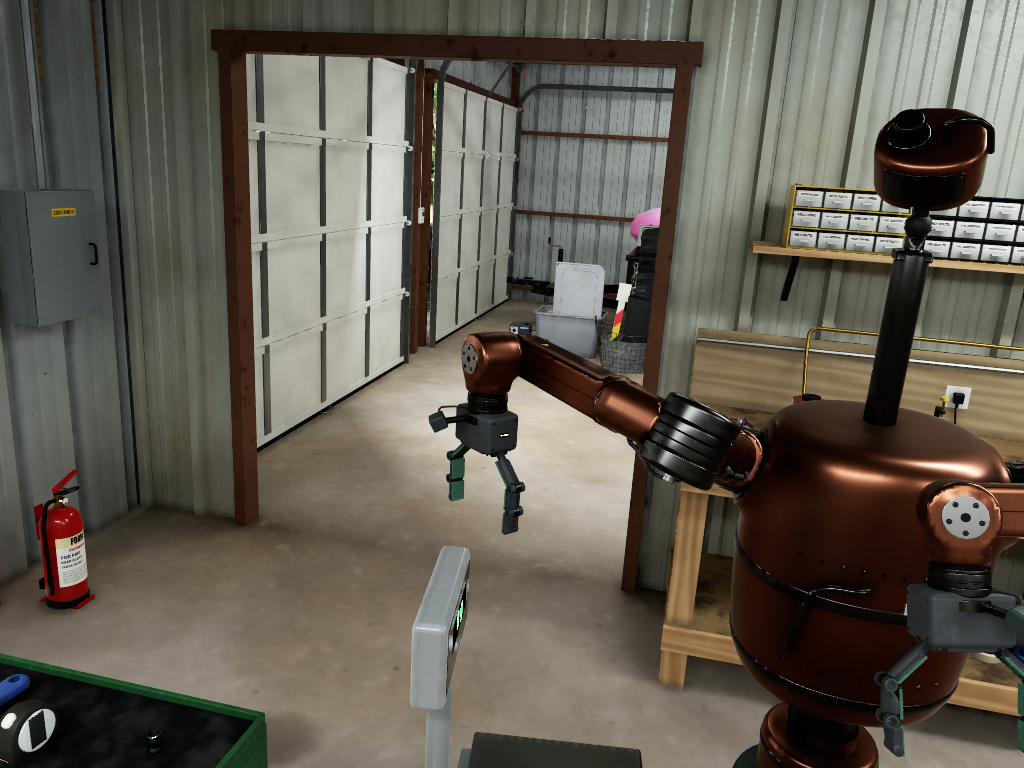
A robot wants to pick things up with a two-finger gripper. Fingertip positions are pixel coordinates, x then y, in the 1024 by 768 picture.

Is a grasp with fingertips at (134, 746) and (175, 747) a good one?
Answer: Yes

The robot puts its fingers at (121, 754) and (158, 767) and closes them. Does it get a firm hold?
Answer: No

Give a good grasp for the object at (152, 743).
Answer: [[138, 751], [170, 743]]

